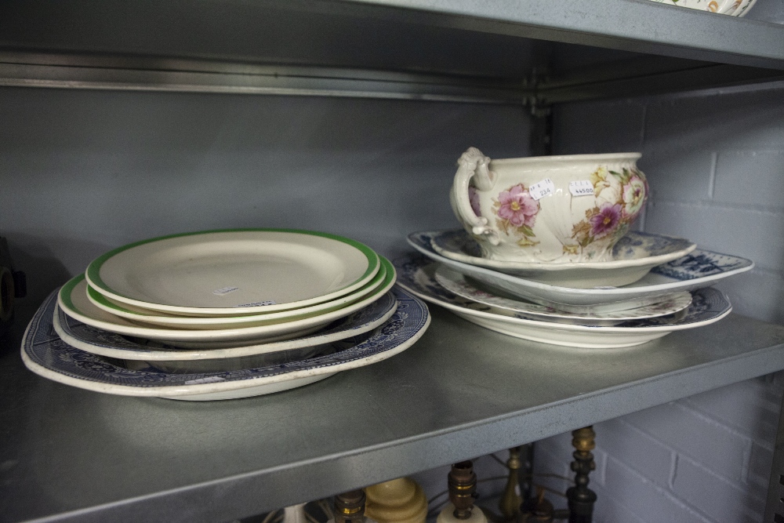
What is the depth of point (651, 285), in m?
0.508
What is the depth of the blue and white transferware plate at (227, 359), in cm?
39.0
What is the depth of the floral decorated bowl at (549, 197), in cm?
50.7
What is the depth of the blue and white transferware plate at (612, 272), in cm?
54.0
